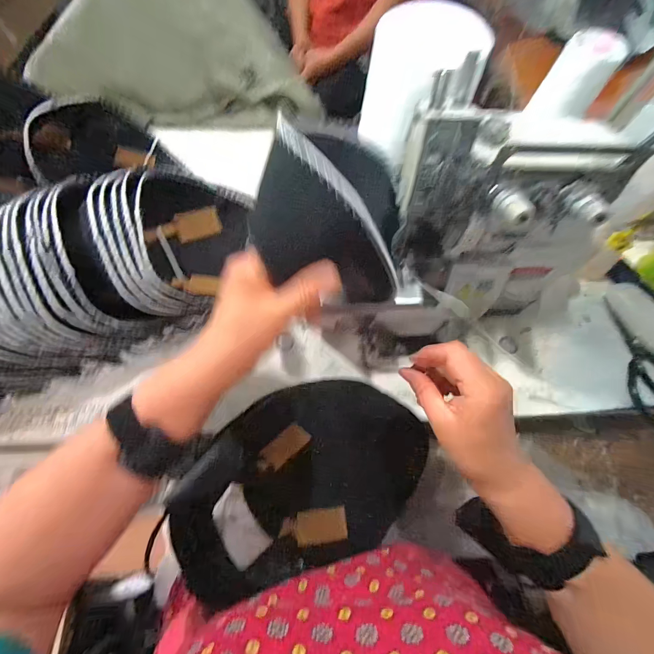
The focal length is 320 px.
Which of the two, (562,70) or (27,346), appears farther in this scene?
(562,70)

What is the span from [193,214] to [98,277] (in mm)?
183

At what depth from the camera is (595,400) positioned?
406 millimetres

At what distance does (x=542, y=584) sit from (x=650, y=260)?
476 mm

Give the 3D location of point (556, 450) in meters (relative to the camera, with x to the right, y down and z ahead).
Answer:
(0.303, 0.163, 0.427)

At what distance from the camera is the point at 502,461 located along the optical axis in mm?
257

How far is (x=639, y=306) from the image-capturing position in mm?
454

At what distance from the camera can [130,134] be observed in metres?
0.550

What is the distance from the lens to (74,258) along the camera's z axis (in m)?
0.293

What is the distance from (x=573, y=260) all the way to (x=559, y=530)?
29.9cm

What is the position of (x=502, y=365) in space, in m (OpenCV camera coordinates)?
(0.231, 0.050, 0.427)

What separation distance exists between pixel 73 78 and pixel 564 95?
74.5 cm

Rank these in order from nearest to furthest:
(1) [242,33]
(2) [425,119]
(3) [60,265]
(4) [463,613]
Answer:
(4) [463,613]
(2) [425,119]
(3) [60,265]
(1) [242,33]

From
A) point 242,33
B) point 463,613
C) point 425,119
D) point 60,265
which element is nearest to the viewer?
point 463,613

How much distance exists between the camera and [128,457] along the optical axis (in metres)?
0.234

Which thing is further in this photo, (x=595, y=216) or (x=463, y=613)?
(x=595, y=216)

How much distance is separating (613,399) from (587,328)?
0.323ft

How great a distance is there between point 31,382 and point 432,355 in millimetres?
403

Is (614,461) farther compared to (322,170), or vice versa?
(614,461)

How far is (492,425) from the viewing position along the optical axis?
0.841 feet

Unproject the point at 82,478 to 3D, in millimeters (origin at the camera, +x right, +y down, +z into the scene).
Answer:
(-172, 107, 228)

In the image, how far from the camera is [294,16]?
979mm

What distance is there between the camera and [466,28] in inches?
16.72
